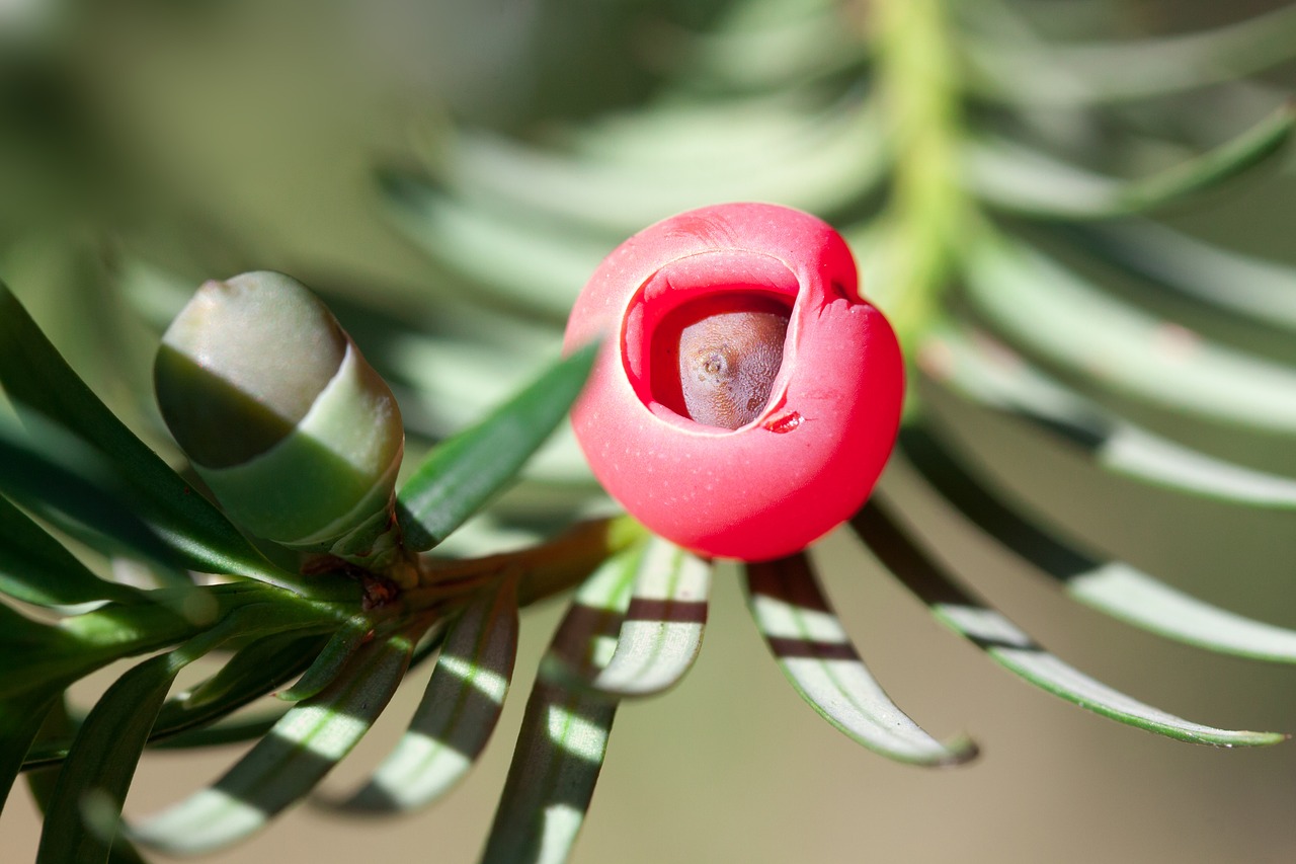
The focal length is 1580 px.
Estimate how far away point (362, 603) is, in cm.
4.7
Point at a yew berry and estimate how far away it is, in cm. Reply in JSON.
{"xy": [736, 380], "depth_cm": 4.7}
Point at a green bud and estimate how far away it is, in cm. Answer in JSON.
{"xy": [280, 412], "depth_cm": 4.1}
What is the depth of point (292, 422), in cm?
4.1
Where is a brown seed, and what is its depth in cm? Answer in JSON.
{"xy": [721, 357], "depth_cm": 4.7}
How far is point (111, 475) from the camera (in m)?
0.043
